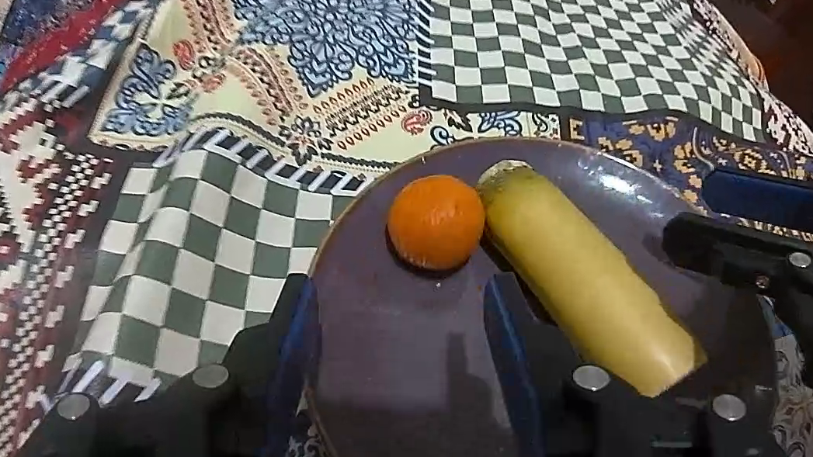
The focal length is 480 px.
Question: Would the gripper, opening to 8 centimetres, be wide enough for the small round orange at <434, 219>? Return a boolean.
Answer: True

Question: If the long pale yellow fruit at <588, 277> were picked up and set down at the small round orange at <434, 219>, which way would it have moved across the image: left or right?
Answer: Left.

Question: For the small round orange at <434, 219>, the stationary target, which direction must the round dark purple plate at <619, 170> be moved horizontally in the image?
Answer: Left.

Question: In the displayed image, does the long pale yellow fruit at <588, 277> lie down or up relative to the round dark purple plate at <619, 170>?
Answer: Down.

